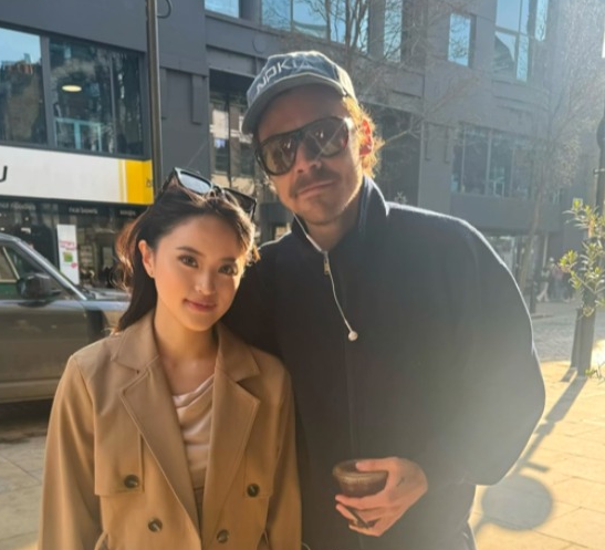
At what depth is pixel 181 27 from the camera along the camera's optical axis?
12.2 meters

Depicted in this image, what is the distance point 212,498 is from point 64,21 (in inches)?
466

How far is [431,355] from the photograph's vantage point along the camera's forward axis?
151 centimetres

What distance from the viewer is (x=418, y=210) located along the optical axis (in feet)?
5.40

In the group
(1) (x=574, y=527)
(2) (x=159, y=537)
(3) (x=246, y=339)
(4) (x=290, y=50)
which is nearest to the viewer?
(2) (x=159, y=537)

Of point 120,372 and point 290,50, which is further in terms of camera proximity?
point 290,50

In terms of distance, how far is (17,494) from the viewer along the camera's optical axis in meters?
4.01

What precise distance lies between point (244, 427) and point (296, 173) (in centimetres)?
75

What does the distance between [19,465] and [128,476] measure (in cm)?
381

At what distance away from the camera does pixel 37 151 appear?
11.0 meters

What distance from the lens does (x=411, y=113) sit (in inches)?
570

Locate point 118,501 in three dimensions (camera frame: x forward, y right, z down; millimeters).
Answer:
(1485, -507, 626)

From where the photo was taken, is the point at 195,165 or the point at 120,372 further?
the point at 195,165

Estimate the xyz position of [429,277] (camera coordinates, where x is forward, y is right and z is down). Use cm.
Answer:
(152, 36, 1)

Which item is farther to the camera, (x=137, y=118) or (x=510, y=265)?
(x=510, y=265)

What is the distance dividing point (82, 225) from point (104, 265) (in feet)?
3.51

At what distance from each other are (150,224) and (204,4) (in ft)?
41.5

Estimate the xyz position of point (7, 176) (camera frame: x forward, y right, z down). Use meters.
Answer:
(10.61, -5.80, -1.93)

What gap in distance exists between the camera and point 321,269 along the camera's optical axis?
161 cm

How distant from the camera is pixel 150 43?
4842 millimetres

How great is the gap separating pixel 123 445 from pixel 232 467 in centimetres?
31

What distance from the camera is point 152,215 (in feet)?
5.69

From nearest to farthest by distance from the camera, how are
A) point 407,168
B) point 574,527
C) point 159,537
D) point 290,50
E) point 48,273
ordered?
1. point 159,537
2. point 574,527
3. point 48,273
4. point 290,50
5. point 407,168
